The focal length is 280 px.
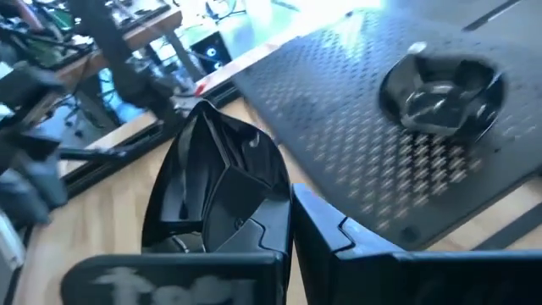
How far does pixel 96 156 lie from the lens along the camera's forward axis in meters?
0.577

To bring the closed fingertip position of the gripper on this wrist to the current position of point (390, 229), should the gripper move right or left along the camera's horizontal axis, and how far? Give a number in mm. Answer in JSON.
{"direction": "right", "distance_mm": 69}

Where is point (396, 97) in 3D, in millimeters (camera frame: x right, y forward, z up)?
(107, 230, 45)

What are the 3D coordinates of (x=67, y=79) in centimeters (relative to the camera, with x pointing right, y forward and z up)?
(-103.8, 140.0, 36.9)

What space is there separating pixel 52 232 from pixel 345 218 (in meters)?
0.674

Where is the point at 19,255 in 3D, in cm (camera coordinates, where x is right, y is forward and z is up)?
(-47.7, 52.0, -19.9)

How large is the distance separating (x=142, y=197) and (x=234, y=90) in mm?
307

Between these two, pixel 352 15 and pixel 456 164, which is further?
pixel 352 15

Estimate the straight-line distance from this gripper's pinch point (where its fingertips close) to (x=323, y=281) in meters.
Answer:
0.043

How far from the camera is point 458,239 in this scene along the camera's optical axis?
0.985 ft

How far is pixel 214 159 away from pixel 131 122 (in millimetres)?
698

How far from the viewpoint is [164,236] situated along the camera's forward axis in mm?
134

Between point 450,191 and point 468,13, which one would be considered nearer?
point 450,191

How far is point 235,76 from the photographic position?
39.9cm

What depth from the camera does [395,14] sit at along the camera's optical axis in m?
0.363

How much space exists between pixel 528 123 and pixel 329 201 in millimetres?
153

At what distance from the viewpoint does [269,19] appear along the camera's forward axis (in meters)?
3.175

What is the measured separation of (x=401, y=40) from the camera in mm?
317

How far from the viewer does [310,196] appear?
9.1 centimetres

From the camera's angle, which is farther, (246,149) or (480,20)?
(480,20)

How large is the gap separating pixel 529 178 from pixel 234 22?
3.714 metres

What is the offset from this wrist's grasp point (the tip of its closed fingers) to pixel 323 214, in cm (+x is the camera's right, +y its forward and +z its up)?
(0.4, -3.2, 0.1)

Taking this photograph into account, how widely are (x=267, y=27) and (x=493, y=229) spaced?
3.119m

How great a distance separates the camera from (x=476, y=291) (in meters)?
0.035

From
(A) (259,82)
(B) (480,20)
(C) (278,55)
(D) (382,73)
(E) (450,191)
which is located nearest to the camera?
(E) (450,191)

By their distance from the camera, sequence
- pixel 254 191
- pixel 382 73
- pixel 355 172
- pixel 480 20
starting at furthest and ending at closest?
1. pixel 480 20
2. pixel 382 73
3. pixel 355 172
4. pixel 254 191

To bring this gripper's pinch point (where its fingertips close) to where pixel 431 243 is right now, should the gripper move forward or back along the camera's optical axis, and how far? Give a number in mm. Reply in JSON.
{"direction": "forward", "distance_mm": 60}
